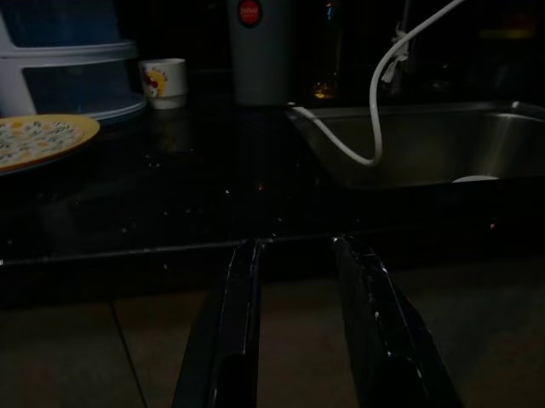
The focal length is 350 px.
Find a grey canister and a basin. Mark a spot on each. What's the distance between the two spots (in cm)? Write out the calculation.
Grey canister: at (260, 23), depth ≈ 57.9 cm
Basin: at (445, 142), depth ≈ 74.3 cm
Gap across the image ≈ 42.8 cm
Depth gap = 74.3 - 57.9 = 16.4 cm
Straight-line distance = √(gap across the image² + depth gap²) = √(42.8² + 16.4²) = 45.8 cm
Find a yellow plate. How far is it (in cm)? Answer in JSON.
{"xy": [32, 140], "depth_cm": 44.6}
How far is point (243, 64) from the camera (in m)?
0.623
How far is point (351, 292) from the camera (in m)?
0.090
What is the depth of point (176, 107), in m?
0.655
